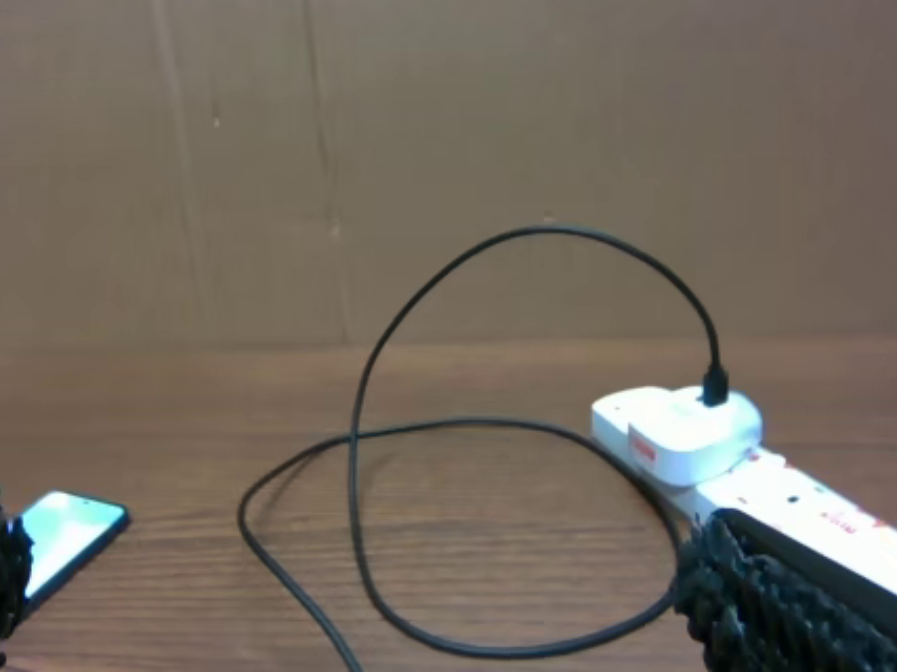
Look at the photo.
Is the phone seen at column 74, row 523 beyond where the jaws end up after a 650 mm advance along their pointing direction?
No.
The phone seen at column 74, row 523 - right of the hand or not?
No.
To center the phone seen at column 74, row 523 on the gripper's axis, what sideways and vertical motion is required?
Left: 191 mm, then down: 245 mm.
